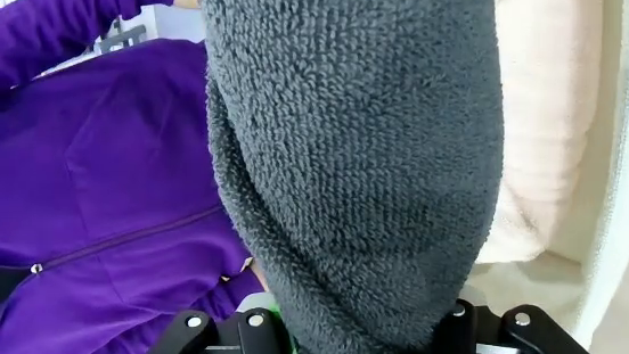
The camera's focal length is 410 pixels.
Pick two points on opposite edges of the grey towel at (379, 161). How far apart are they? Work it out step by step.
Physical size ≈ 6.7 cm
Edges: (215, 171), (501, 155)
Apparent size = √((501 − 215)² + (171 − 155)²) = 286 px
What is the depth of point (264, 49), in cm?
7.2
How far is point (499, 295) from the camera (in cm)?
27.6
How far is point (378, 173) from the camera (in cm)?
8.1
